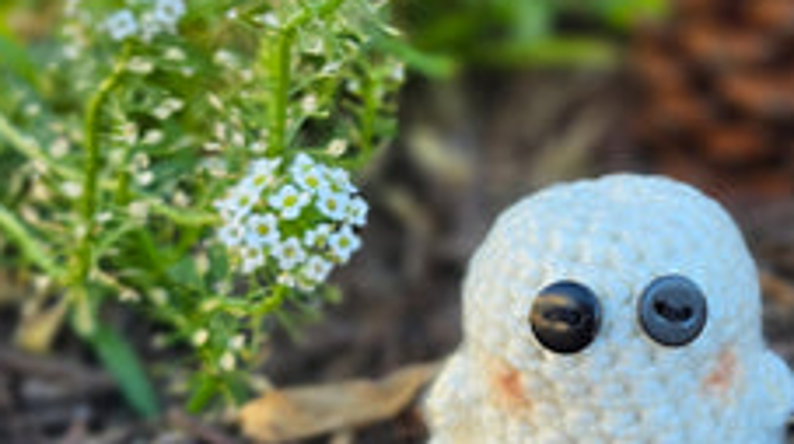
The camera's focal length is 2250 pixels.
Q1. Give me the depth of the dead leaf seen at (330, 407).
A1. 35.7 centimeters.

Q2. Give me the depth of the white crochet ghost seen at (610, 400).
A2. 30.6 centimeters.

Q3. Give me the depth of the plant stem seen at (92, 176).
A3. 32.0 centimeters.

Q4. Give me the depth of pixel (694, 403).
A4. 31.1 centimeters.

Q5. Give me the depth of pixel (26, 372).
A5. 38.8 centimeters.

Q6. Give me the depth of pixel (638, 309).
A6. 29.9 centimeters.

